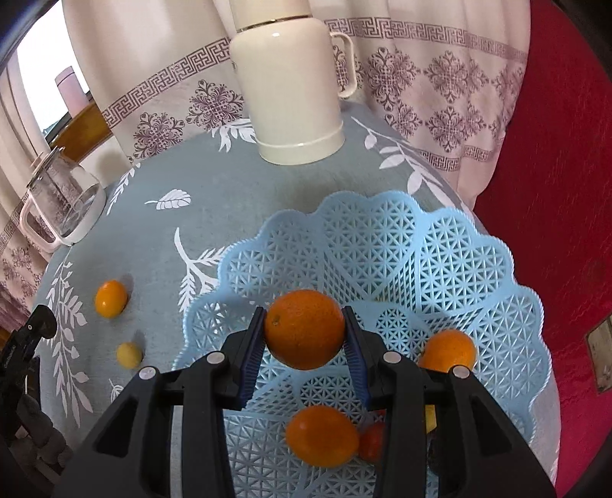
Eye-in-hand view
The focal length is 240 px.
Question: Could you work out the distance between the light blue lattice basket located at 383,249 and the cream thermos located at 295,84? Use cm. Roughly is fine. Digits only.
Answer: 20

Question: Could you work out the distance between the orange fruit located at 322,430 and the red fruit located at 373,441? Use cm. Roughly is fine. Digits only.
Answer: 3

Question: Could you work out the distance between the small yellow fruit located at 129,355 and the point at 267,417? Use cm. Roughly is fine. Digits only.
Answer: 14

